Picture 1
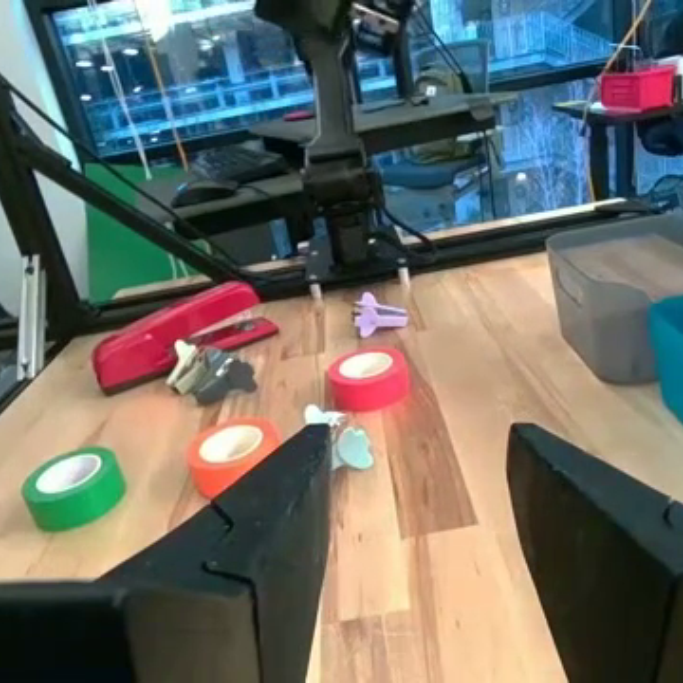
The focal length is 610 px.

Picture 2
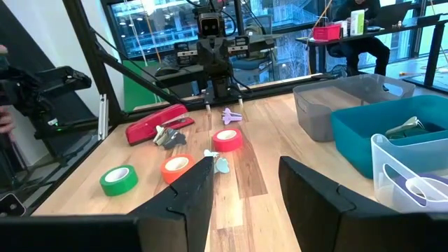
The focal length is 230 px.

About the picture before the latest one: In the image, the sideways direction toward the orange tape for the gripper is left.
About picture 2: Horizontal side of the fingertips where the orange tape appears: left
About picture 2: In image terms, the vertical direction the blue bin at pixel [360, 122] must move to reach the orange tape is down.
